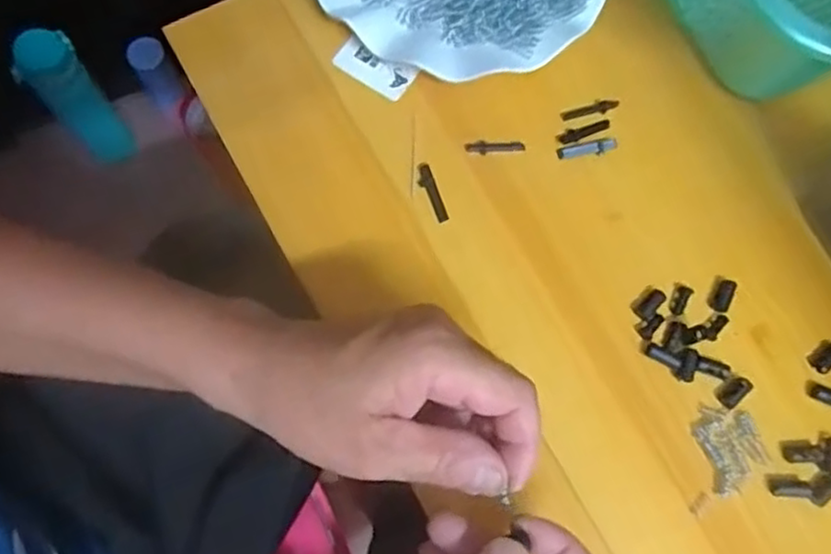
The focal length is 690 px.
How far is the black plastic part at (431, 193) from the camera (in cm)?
40.8
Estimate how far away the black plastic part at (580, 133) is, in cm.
42.1
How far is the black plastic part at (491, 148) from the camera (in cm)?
41.9
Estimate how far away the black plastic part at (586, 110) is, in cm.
42.6
